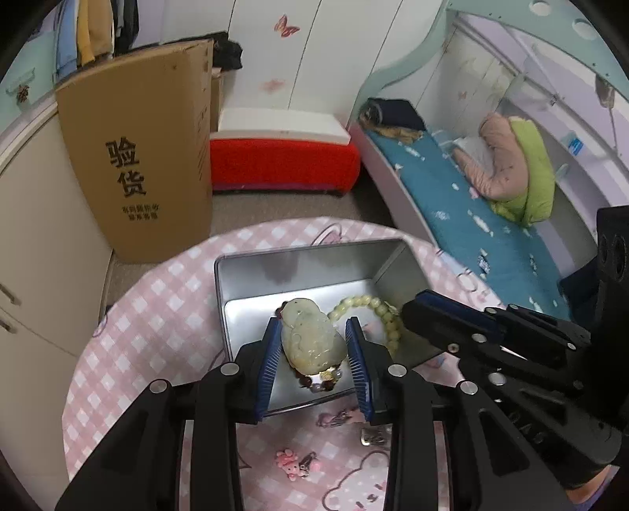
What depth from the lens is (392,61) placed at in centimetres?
98.0

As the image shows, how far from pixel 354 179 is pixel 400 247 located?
121.2cm

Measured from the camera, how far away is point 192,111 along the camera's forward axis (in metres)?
0.487

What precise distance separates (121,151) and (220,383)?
0.754 m

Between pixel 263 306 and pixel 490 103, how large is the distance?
2134mm

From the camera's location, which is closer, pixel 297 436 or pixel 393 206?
pixel 297 436

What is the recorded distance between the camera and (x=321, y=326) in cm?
12.4

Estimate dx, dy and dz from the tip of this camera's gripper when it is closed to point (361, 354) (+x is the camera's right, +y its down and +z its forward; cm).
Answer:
(1.8, 0.1, -4.1)

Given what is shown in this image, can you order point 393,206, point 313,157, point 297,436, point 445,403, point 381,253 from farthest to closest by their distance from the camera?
point 313,157, point 393,206, point 381,253, point 297,436, point 445,403

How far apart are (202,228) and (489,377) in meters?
0.973

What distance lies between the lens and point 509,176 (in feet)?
3.033

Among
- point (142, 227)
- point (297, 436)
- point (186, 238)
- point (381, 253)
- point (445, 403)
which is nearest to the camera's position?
point (445, 403)

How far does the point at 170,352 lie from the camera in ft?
0.514

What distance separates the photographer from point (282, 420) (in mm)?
152

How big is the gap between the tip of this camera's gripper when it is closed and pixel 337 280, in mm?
91

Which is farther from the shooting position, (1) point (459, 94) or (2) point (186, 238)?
(1) point (459, 94)

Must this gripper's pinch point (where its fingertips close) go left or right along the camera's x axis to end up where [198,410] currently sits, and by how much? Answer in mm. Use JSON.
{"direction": "left", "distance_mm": 34}

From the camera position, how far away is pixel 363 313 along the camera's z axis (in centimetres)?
21.3

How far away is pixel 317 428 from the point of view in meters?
0.153

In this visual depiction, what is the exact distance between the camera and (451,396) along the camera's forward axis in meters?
0.066

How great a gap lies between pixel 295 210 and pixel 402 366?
1.232 metres

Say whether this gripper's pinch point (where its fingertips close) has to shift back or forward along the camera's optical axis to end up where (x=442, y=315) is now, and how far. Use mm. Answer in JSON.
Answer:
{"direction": "back", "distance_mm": 20}

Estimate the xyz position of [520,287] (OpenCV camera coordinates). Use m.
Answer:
(0.890, 0.102, 0.778)

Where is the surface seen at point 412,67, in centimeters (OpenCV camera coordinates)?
(56.8, -115.1, 98.8)

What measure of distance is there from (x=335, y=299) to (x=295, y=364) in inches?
4.22

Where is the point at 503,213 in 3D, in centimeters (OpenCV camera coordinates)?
(105.9, -28.6, 105.7)
